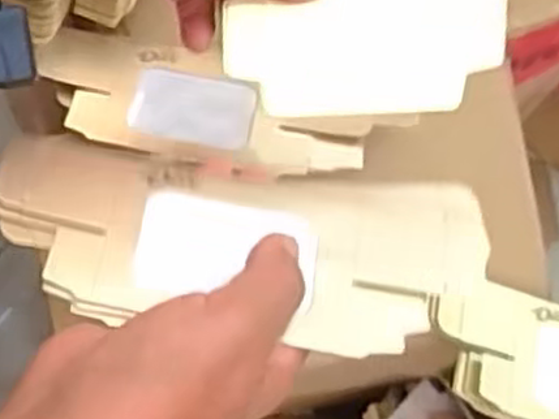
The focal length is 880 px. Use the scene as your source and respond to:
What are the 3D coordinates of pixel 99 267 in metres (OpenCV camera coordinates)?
(-0.073, 0.023, 0.351)

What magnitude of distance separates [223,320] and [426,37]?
0.214 m

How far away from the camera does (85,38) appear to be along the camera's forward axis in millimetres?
538

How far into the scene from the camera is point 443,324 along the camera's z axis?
0.556 m

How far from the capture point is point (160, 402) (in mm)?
279

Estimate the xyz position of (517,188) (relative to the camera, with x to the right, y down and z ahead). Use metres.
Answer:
(0.135, -0.011, 0.576)

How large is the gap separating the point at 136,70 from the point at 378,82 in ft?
0.496

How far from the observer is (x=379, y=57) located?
1.492 ft

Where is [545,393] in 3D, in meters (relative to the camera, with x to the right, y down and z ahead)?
(0.152, 0.112, 0.565)

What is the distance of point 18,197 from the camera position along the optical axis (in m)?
0.349

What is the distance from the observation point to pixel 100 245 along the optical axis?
35.3 centimetres

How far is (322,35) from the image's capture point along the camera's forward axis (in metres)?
0.450

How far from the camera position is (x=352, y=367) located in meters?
0.628

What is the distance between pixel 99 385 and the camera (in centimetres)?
27.8
